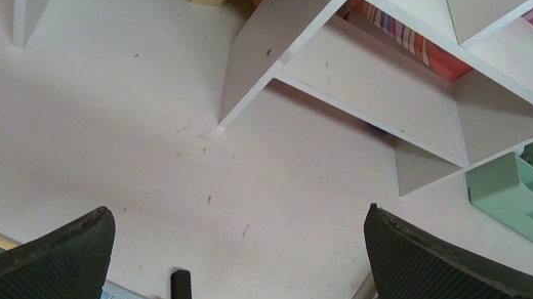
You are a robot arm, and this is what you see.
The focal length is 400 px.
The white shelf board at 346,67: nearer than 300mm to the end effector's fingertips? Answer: No
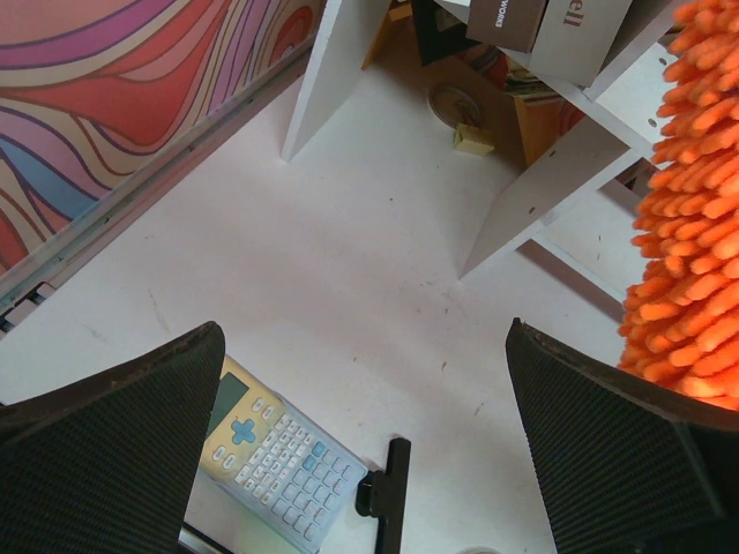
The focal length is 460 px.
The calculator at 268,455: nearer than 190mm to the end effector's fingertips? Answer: No
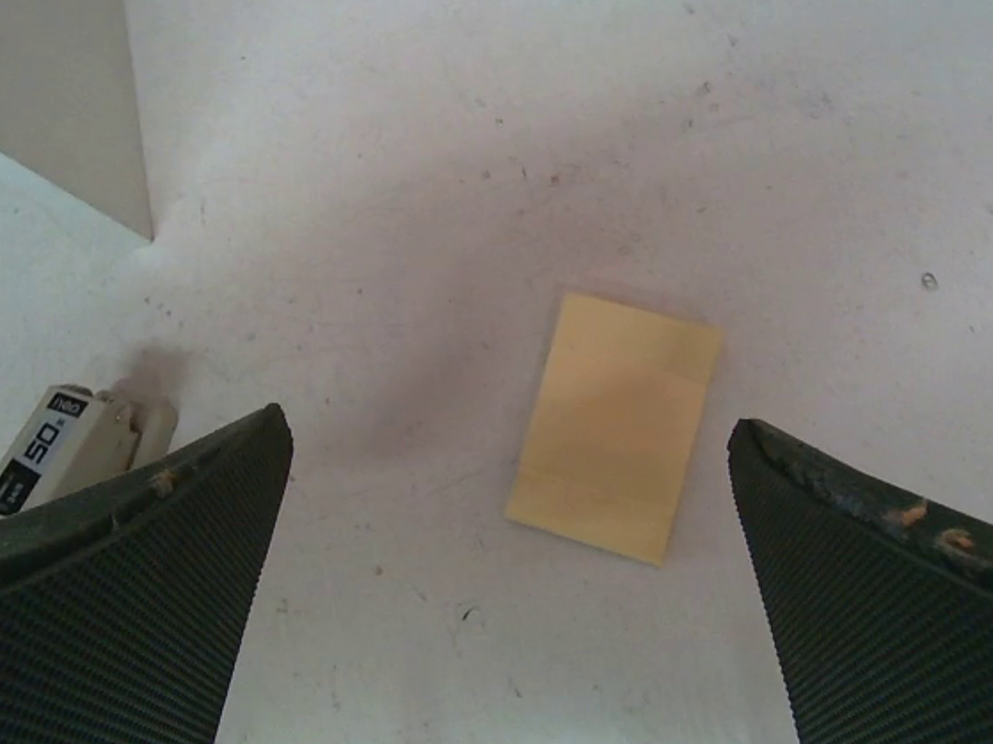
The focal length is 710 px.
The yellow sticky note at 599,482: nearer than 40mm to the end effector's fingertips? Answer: No
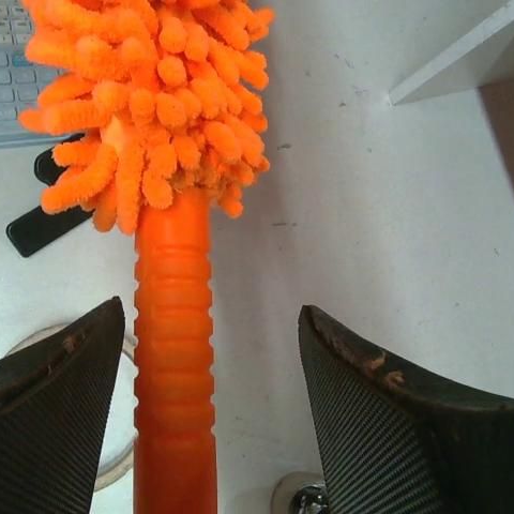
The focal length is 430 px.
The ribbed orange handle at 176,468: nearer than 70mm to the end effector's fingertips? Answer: Yes
